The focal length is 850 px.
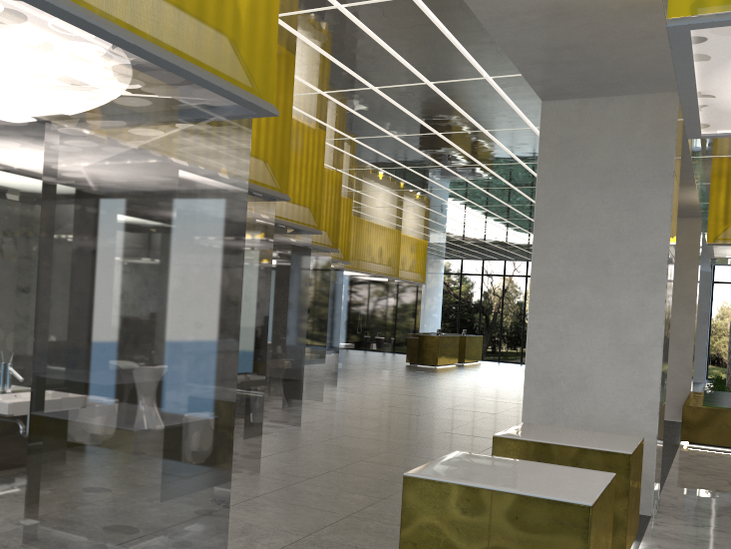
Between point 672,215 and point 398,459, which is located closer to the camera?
point 672,215

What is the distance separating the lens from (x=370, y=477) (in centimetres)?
1241

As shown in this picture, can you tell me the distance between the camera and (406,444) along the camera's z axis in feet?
52.4

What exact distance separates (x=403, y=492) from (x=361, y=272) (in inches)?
1039

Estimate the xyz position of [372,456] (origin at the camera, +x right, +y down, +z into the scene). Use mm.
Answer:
(84, 2988, 14252)

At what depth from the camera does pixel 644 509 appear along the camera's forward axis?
11807mm

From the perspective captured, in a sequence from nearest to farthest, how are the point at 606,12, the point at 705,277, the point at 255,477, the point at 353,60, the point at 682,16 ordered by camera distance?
the point at 682,16
the point at 606,12
the point at 255,477
the point at 353,60
the point at 705,277

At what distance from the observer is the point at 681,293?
2498 centimetres

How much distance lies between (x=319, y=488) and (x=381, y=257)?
24.1 m

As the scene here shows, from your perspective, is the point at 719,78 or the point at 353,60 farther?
the point at 353,60

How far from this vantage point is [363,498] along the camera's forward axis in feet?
35.9

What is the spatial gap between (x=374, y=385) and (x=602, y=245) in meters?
17.1

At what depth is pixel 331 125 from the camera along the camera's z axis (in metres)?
16.7

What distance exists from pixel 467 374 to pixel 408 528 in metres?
31.9

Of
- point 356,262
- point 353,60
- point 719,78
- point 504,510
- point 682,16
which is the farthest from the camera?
point 356,262

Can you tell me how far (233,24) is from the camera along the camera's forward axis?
6181mm

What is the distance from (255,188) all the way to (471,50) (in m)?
3.42

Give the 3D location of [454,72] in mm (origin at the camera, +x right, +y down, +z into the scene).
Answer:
(1218, -2911, 13094)

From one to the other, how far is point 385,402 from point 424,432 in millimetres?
5438

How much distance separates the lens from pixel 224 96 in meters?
6.21

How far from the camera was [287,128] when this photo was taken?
12.1 m

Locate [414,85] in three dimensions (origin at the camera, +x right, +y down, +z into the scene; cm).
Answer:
(70, -291, 1381)

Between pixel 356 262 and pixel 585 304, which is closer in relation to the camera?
pixel 585 304
